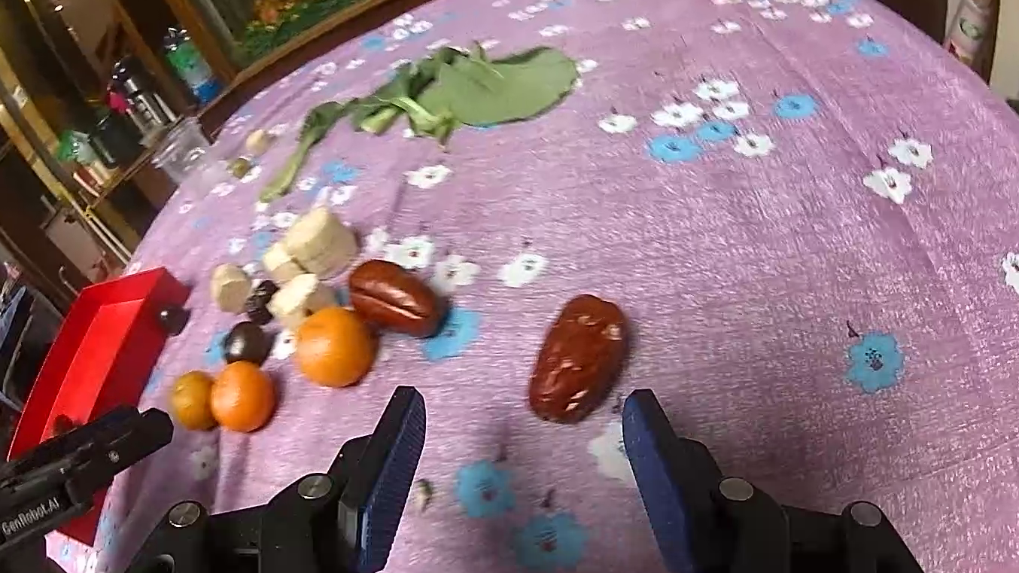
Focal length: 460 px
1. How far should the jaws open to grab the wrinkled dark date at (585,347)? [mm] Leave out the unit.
26
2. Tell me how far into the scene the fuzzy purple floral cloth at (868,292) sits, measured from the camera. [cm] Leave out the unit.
13.5
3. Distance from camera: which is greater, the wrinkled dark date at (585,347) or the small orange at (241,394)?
small orange
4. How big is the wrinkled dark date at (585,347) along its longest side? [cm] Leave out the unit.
4.2
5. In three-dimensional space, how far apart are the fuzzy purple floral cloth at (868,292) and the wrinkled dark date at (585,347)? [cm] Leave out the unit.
10.9
